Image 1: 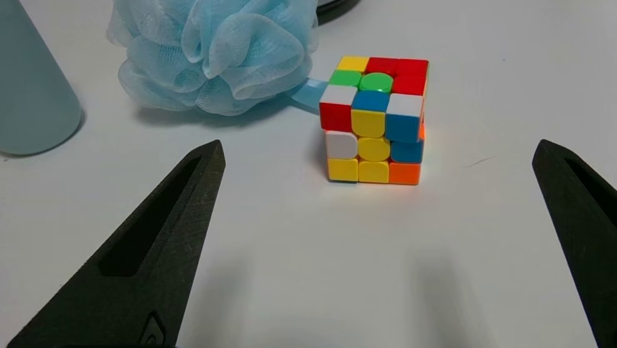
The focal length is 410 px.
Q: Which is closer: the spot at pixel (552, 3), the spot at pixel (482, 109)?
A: Of the spot at pixel (552, 3) and the spot at pixel (482, 109), the shallower in depth is the spot at pixel (482, 109).
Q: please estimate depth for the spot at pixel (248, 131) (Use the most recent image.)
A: Relative to the camera, the spot at pixel (248, 131) sits at a depth of 30.6 centimetres.
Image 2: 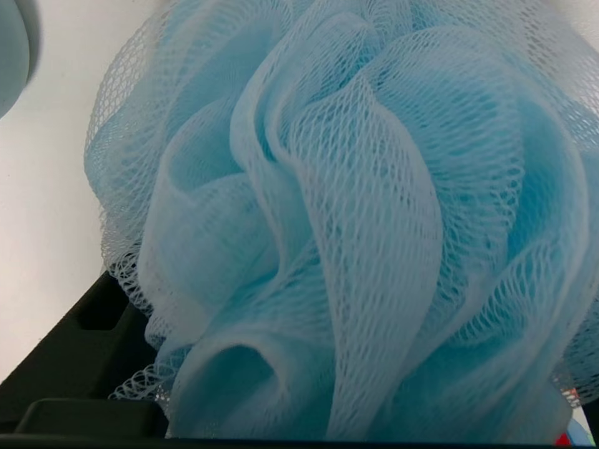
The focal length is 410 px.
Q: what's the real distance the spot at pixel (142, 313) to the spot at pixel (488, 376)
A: The spot at pixel (142, 313) and the spot at pixel (488, 376) sit about 6.8 centimetres from each other.
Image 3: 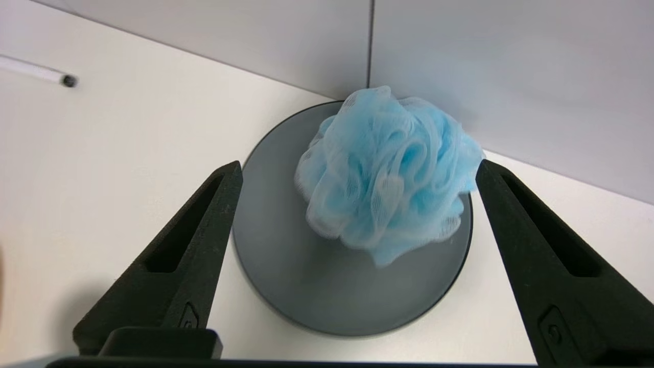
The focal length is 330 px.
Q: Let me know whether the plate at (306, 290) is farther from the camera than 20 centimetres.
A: yep
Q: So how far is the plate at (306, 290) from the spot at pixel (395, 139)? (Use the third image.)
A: The plate at (306, 290) and the spot at pixel (395, 139) are 16.2 centimetres apart.
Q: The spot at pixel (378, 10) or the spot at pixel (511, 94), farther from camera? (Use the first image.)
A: Out of the spot at pixel (378, 10) and the spot at pixel (511, 94), the one further from the camera is the spot at pixel (378, 10).
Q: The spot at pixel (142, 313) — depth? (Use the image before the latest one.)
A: The camera is separated from the spot at pixel (142, 313) by 8.7 centimetres.
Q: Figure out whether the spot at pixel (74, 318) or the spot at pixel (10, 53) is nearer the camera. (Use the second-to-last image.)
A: Checking the spot at pixel (10, 53) against the spot at pixel (74, 318), the one with less depth is the spot at pixel (74, 318).
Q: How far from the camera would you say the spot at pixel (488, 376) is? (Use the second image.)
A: The spot at pixel (488, 376) lies at roughly 6.5 centimetres from the camera.
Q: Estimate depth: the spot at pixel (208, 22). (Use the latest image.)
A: Looking through the camera, the spot at pixel (208, 22) is about 35.1 centimetres away.
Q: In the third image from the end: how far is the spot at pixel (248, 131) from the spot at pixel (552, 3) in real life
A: Taking depth into account, the spot at pixel (552, 3) and the spot at pixel (248, 131) are 35.6 centimetres apart.
